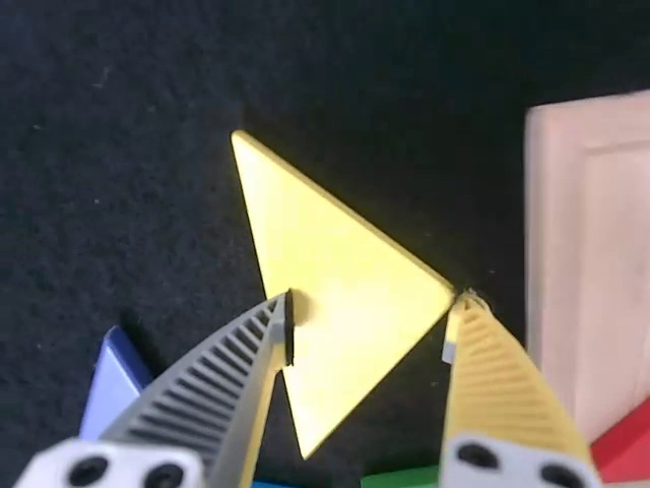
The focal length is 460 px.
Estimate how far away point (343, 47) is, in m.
0.105
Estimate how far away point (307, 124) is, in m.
0.110
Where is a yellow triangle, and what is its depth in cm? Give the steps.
Position in the image: (367, 300)
Edge pixels: (268, 295), (419, 261)
Size in pixels = sqrt((419 - 268)**2 + (295 - 261)**2) = 155 px
Actual size ~ 3.9 cm
Depth = focal length * actual size / size in pixels = 460 * 3.9 / 155 = 11.6 cm
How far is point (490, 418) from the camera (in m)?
0.083
